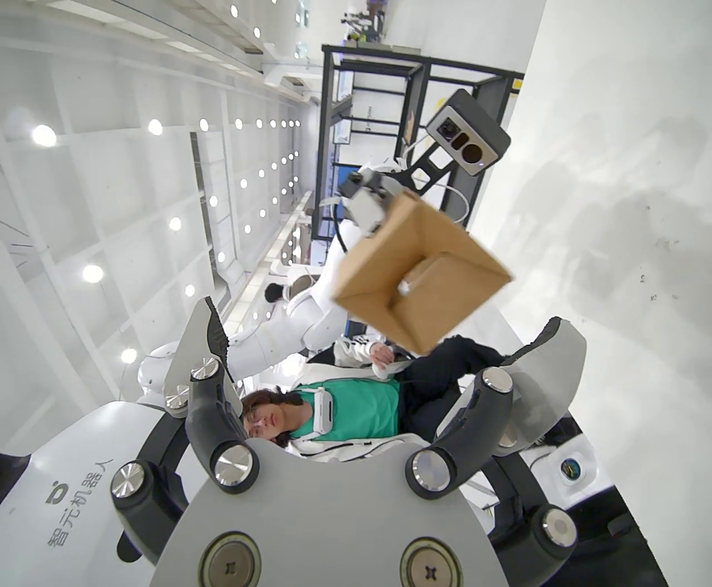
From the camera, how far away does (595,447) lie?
0.244 metres

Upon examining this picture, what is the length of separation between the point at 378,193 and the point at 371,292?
10.1 centimetres

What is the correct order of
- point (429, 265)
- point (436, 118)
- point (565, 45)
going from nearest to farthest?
point (429, 265) < point (436, 118) < point (565, 45)

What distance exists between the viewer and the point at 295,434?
1000mm

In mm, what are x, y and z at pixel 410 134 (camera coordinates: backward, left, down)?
(-1051, -285, -638)

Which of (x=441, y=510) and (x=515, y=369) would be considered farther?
(x=515, y=369)

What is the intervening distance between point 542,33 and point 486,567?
1.971ft

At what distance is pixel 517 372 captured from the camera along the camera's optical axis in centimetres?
7.4

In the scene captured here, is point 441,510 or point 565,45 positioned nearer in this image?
point 441,510

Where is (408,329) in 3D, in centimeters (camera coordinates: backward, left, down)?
(-19.6, -5.0, 3.0)

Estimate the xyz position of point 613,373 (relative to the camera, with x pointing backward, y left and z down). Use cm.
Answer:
(-23.7, -26.9, 8.1)

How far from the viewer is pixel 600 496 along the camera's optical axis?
1.703 feet

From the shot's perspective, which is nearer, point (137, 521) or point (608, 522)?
point (137, 521)

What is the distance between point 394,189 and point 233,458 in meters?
0.255

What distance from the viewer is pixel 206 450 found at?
63mm

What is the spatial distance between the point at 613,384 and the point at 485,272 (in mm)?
214

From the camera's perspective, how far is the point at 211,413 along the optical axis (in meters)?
0.072

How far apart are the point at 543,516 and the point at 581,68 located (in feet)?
1.558

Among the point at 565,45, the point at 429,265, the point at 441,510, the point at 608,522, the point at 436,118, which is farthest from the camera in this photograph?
the point at 608,522

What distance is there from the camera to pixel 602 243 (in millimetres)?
262

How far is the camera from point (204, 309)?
4.36 inches

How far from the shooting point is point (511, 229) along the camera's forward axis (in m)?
0.412

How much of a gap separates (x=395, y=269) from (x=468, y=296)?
0.170ft
